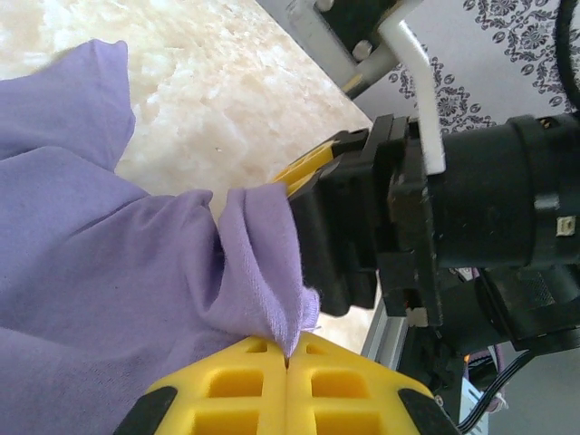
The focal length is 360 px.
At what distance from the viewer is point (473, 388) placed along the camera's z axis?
0.36m

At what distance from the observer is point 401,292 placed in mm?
122

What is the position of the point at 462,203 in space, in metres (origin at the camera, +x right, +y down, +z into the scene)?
(0.064, -0.006, 0.126)

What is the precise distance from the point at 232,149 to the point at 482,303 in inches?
10.32

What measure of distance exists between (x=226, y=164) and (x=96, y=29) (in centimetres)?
16.2

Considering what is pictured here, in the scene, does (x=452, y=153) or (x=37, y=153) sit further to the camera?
(x=37, y=153)

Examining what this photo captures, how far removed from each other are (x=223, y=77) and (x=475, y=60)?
1.179ft

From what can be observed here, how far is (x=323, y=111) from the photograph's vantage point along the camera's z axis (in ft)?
1.52

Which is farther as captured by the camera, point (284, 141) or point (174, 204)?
point (284, 141)

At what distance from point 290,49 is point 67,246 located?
1.419 ft

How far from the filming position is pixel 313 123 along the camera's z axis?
43.6 centimetres

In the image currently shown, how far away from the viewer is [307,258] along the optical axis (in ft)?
0.44

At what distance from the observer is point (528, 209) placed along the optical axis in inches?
4.68

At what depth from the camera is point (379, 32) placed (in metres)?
0.11

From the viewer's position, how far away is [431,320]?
12.7 centimetres

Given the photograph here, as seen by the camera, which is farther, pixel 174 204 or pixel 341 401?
pixel 174 204

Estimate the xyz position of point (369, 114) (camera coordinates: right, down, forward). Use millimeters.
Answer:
(144, -178, 599)
